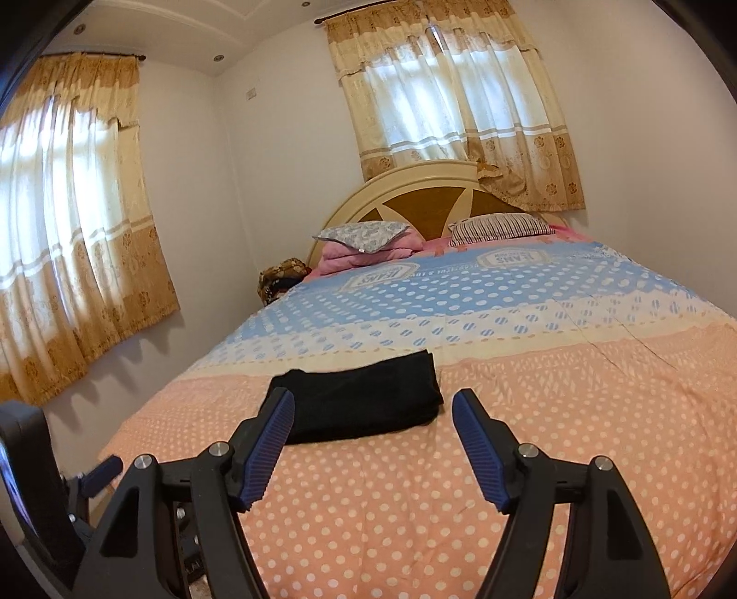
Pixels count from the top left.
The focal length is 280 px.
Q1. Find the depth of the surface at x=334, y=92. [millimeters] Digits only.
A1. 1573

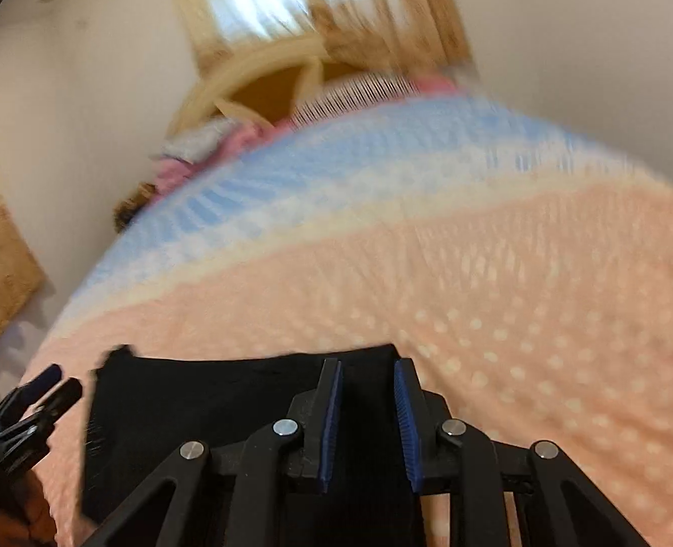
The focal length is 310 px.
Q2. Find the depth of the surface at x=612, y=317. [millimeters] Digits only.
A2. 144

